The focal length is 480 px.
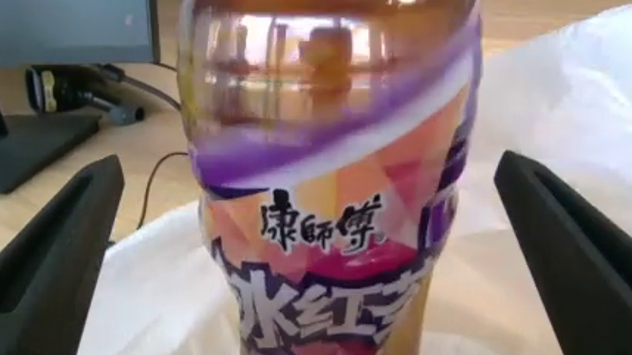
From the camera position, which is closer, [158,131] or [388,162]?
[388,162]

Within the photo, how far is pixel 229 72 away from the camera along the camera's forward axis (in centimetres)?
8.4

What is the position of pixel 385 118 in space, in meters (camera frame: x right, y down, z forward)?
(0.012, -0.010, 0.083)

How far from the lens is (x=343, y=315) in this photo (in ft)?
0.33

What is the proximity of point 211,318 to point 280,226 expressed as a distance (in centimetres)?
14.3

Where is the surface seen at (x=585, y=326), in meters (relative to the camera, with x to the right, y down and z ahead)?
(0.047, 0.026, 0.088)

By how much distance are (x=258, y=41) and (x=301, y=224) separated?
0.03 meters

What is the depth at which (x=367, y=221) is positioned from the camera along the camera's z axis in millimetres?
90

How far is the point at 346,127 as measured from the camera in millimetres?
82

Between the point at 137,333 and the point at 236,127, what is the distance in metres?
0.13

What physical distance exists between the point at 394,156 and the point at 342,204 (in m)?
0.01

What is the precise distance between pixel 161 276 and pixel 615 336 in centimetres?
14.7

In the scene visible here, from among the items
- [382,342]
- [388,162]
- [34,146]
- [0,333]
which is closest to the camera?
[0,333]

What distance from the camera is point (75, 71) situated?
60.2 centimetres

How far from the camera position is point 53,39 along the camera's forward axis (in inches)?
16.37

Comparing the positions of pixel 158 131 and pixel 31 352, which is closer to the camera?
pixel 31 352

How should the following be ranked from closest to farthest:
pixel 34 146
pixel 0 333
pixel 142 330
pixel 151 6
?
pixel 0 333 < pixel 142 330 < pixel 151 6 < pixel 34 146

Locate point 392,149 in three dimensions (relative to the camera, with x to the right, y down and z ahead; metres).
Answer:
(0.013, -0.005, 0.086)

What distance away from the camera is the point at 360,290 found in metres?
0.10

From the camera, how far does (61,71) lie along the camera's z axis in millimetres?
598

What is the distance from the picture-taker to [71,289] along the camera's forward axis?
0.09m

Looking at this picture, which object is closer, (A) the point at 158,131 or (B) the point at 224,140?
(B) the point at 224,140
